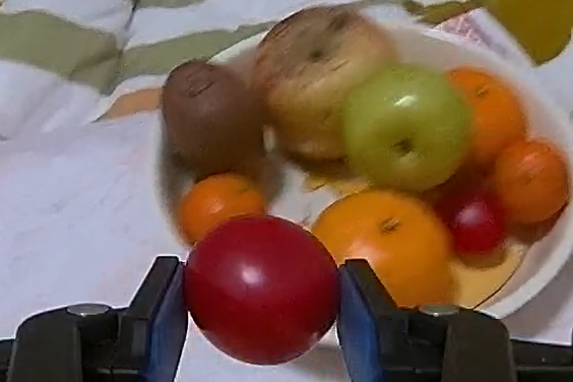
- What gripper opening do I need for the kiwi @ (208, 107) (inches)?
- 1.7in
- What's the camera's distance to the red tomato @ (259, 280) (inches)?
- 5.0in
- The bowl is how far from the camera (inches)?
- 14.0in
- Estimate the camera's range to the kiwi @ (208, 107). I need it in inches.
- 12.6in
